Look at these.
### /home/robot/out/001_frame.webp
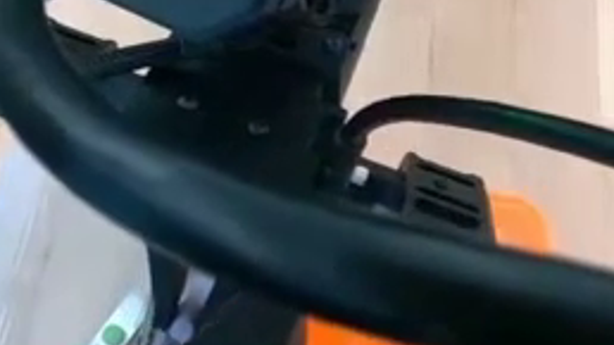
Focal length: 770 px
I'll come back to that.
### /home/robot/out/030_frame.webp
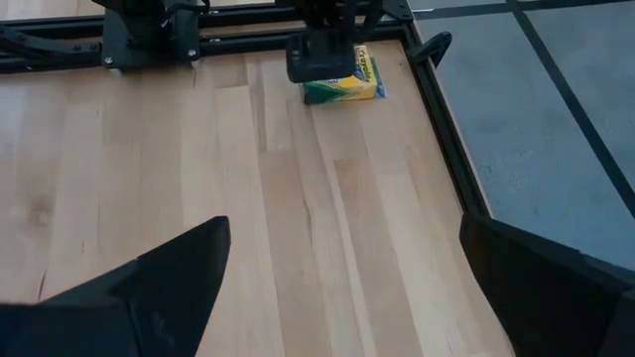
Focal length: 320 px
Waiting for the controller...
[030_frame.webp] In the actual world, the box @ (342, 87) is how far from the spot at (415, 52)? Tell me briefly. Looks like 135 mm.
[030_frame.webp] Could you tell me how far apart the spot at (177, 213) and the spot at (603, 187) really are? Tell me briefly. Around 1739 mm.
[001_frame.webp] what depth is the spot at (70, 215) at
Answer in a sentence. The depth is 407 mm.
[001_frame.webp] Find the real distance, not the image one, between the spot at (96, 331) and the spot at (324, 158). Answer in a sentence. It's about 227 mm.
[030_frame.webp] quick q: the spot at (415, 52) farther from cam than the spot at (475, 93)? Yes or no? No
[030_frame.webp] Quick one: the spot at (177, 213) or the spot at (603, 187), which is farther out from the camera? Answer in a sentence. The spot at (603, 187) is deeper.
